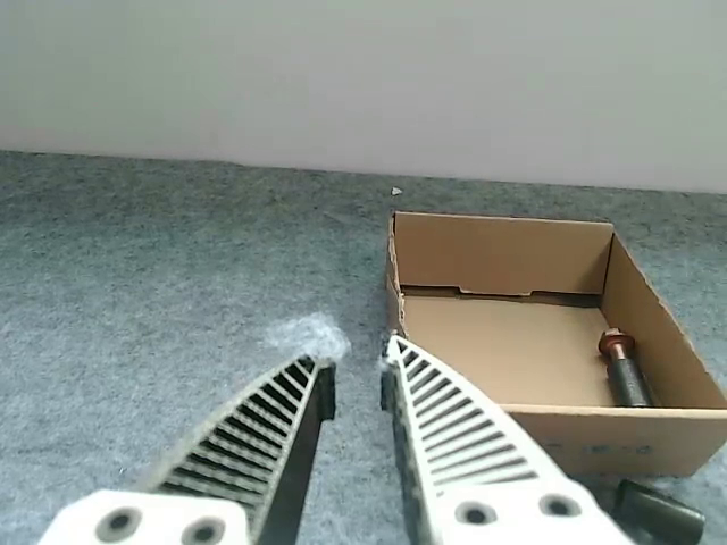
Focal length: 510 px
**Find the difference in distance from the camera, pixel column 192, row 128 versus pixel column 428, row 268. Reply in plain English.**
11.4 centimetres, approximately.

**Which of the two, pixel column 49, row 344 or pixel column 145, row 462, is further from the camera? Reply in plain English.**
Pixel column 49, row 344, it's more distant.

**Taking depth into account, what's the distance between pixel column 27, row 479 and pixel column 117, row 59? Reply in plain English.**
My estimate is 33.3 centimetres.

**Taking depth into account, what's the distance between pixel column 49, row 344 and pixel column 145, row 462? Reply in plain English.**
Best guess: 10.5 centimetres.

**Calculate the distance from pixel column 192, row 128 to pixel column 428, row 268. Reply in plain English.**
It's about 26.0 centimetres.

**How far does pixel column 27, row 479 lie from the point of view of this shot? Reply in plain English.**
Its depth is about 23.5 centimetres.

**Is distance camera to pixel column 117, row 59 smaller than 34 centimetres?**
No

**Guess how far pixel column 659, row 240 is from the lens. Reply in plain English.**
Close to 43.5 centimetres.

